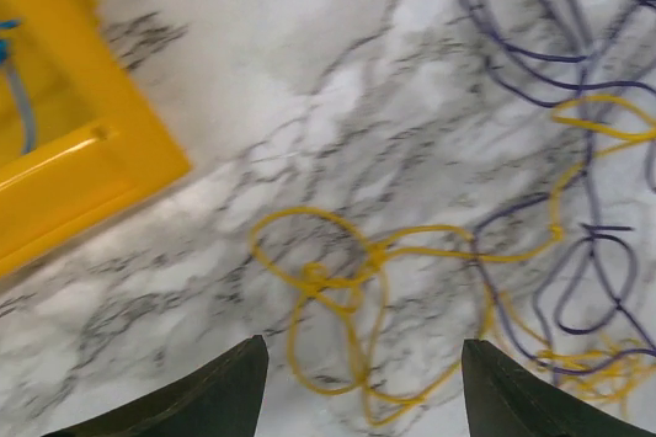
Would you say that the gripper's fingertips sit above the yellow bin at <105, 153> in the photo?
No.

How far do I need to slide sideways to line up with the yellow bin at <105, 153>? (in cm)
Left 6.7 centimetres.

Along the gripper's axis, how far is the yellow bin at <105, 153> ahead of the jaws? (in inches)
1.0 inches.

